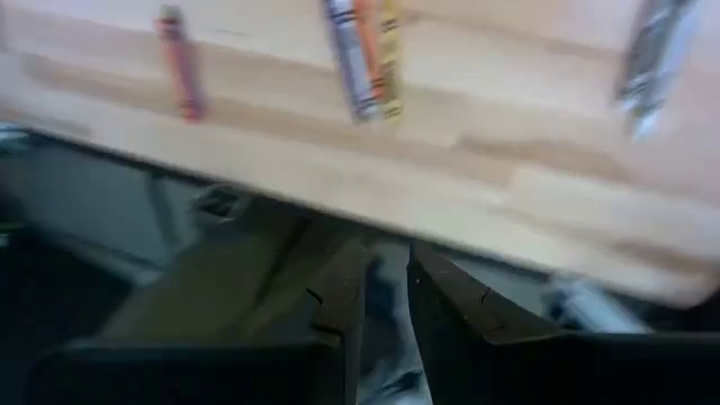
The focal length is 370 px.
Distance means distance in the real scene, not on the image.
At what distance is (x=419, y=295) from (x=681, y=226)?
284 millimetres

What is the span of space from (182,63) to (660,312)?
1.514 feet

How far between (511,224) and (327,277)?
26.8 centimetres

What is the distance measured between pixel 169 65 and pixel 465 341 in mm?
340

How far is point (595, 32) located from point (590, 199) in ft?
0.40

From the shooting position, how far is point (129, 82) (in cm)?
34.2

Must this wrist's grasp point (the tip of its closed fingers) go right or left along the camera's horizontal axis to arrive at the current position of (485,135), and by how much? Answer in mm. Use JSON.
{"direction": "right", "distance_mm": 84}

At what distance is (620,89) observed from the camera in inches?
8.83

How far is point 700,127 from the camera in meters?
0.23

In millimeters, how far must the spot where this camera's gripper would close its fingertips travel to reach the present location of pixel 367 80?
188

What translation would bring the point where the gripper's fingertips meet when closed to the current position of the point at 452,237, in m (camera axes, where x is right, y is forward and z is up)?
(0.078, 0.230, -0.015)

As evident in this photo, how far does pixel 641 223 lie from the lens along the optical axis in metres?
0.28

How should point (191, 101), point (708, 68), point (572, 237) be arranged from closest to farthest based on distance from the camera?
1. point (708, 68)
2. point (572, 237)
3. point (191, 101)

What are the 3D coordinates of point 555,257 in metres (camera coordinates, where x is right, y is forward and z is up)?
(0.173, 0.319, -0.048)

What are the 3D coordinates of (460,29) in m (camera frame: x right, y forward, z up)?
(0.066, 0.231, 0.109)

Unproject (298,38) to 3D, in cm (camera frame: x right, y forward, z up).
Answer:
(-4.3, 26.6, 11.9)

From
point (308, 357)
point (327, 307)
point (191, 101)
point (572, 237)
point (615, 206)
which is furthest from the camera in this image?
point (191, 101)

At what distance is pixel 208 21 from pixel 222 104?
6.8cm

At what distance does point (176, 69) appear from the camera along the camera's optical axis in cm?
31.3

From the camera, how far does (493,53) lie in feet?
0.77

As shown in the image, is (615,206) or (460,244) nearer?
(615,206)

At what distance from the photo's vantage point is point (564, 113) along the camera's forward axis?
0.799ft

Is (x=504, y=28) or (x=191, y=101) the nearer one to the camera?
(x=504, y=28)

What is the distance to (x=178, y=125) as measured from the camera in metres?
0.36

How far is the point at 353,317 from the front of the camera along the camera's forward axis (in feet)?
0.22

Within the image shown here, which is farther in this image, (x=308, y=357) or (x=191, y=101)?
(x=191, y=101)

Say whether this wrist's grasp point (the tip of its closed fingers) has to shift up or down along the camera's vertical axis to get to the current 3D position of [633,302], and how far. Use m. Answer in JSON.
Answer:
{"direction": "down", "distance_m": 0.069}
